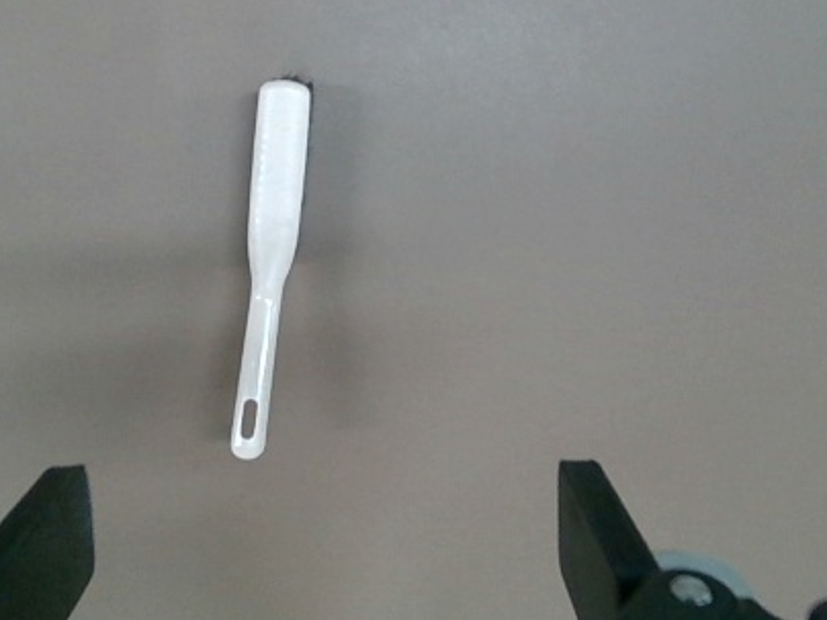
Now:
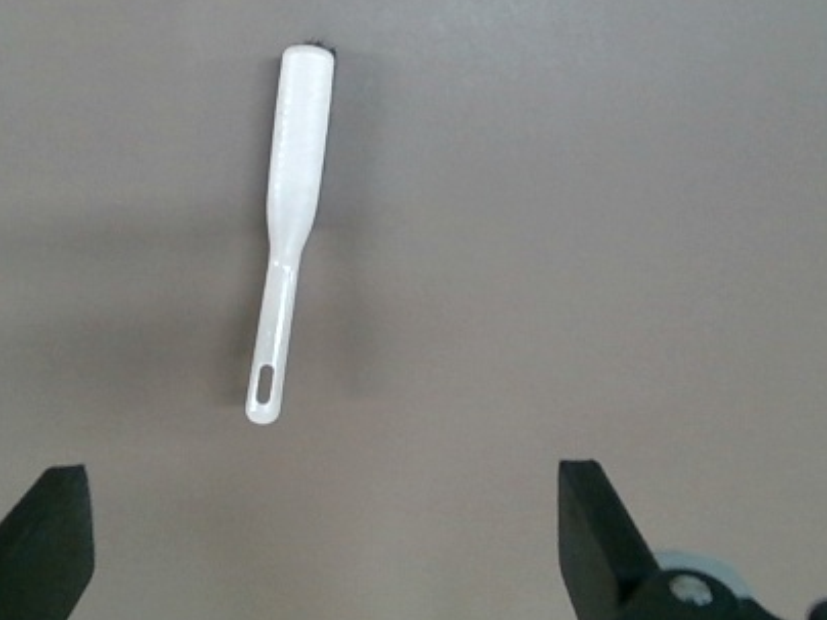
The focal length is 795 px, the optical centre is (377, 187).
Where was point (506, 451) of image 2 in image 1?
[496, 479]
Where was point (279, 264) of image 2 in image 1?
[261, 298]
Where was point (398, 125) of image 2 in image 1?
[377, 156]
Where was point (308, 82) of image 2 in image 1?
[285, 117]
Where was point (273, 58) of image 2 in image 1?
[251, 93]
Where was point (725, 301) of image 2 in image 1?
[710, 322]
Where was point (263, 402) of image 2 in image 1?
[247, 436]
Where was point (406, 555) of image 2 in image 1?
[399, 587]
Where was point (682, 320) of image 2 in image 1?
[668, 342]
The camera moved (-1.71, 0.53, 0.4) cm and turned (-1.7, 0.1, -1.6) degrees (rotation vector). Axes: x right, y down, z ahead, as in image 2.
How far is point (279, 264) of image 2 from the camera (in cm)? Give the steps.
Match in image 1: (261, 298)
Lens distortion: small
With the camera's turn undone = (261, 298) rotated by (1.7, -0.1, 1.6) degrees = (257, 271)
Shift in x = 257 − 279 = -22 px
Pixels from centre = 257 − 377 = -120 px
Depth = (focal length × move right − pixels from centre × move ahead) / shift = (795 × (-1.71) − (-120) × 0.4) / (-22) = (-1359.45 − (-48)) / (-22) = -1311.45 / (-22) = 59.6 cm
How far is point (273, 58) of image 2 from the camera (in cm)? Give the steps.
Match in image 1: (251, 93)
Lens distortion: small
With the camera's turn undone = (251, 93) rotated by (1.7, -0.1, 1.6) degrees = (252, 65)
Shift in x = 252 − 273 = -21 px
Pixels from centre = 252 − 377 = -125 px
Depth = (focal length × move right − pixels from centre × move ahead) / shift = (795 × (-1.71) − (-125) × 0.4) / (-21) = (-1359.45 − (-50)) / (-21) = -1309.45 / (-21) = 62.4 cm
